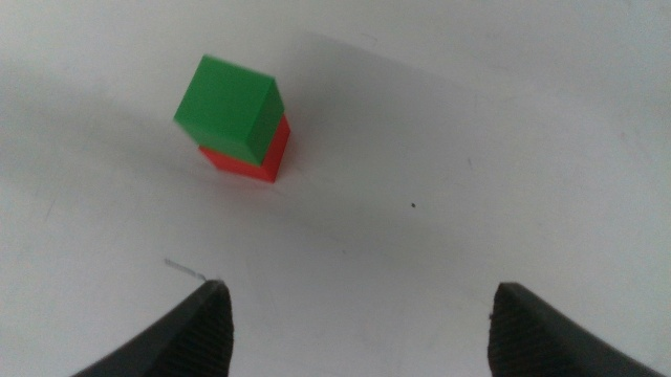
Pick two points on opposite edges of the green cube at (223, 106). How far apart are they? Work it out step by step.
Real span ≈ 6.8 cm
Opposite edges: (185, 92), (277, 126)
Span in the image = √((277 - 185)² + (126 - 92)²) = 98 px
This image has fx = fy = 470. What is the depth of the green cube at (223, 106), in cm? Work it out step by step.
Depth = focal length · real span / span in the image = 470 · 6.8 / 98 = 32.6 cm
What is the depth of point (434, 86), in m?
0.413
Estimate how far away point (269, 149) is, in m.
0.355
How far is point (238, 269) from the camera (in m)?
0.372
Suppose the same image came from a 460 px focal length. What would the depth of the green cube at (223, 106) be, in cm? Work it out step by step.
Depth = focal length · real span / span in the image = 460 · 6.8 / 98 = 31.9 cm
